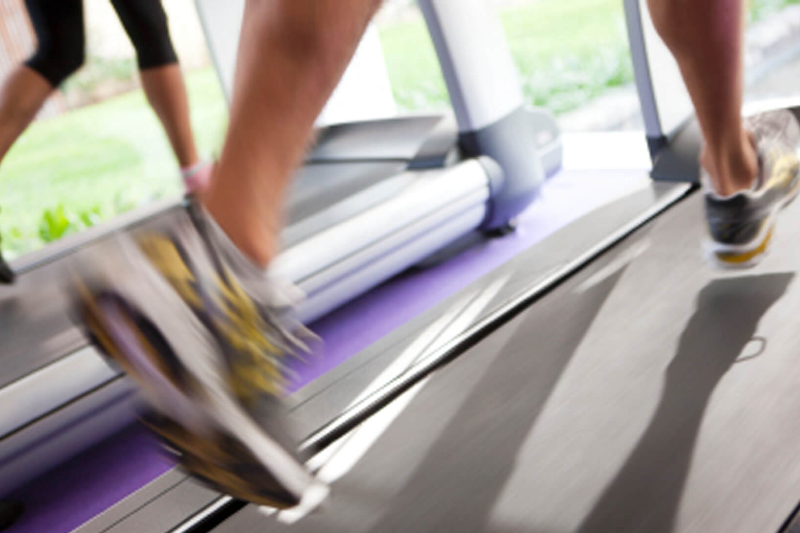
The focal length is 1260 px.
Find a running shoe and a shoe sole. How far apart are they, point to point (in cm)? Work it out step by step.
Running shoe: pixel (204, 353), depth ≈ 106.3 cm
Shoe sole: pixel (196, 412), depth ≈ 106.1 cm
Gap in the image plane ≈ 5.0 cm
Depth gap = 106.3 − 106.1 = 0.2 cm
Distance = √(gap in the image plane² + depth gap²) = √(5.0² + 0.2²) = 5.0 cm
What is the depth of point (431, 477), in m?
1.263
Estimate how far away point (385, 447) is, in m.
1.339
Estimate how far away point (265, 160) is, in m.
1.067
